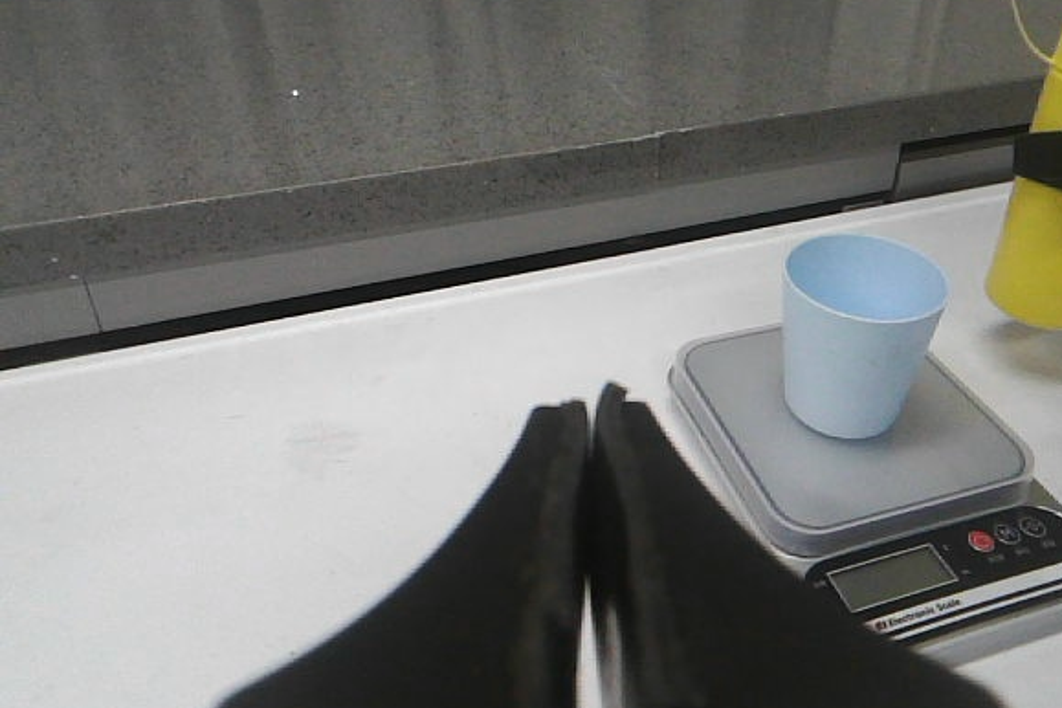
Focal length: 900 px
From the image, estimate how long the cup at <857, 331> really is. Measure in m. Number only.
0.102
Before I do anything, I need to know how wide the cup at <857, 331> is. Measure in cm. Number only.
6.7
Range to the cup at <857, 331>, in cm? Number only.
41.2
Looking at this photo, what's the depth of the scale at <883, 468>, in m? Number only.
0.437
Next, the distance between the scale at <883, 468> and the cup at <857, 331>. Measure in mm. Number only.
76
